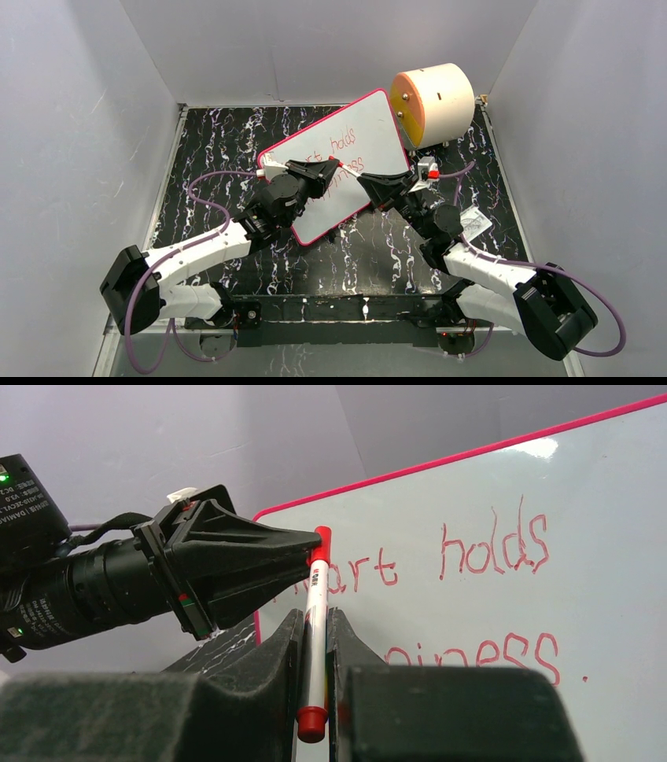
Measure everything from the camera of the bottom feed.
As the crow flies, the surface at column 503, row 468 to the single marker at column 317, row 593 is 19 cm.
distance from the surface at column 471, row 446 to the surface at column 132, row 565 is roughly 63 cm
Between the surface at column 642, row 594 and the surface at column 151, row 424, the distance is 76 cm.
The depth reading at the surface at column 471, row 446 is 65 cm.
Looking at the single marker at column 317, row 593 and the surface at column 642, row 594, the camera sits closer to the single marker at column 317, row 593.
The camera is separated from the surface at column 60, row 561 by 22 cm.
